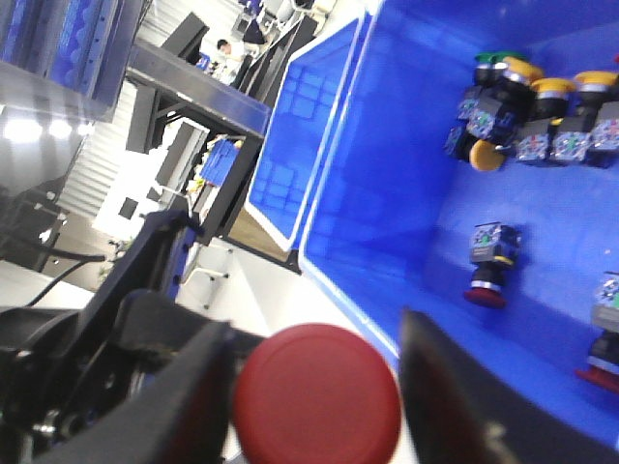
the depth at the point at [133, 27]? Around 897 mm.
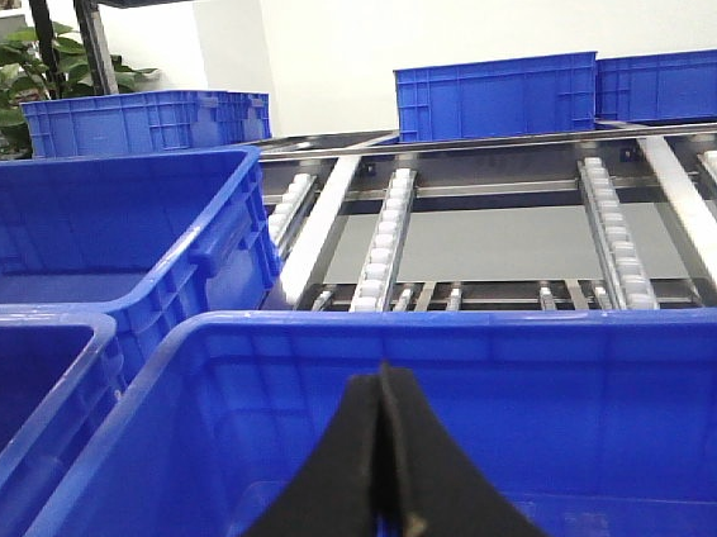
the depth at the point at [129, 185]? Around 779 mm.
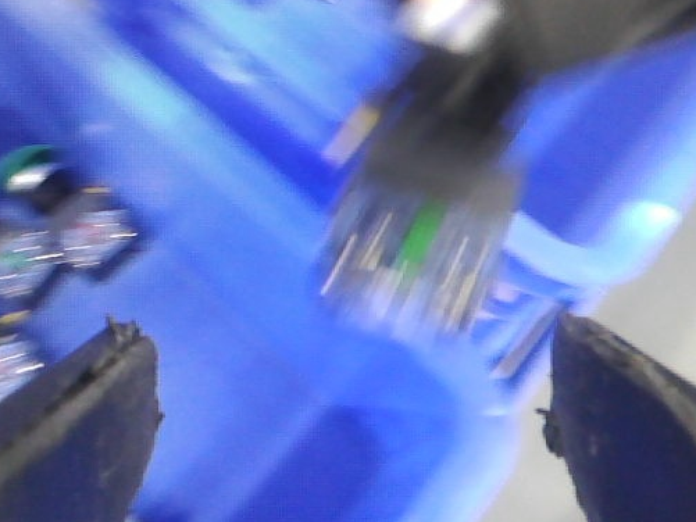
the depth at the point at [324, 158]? Around 278 mm.
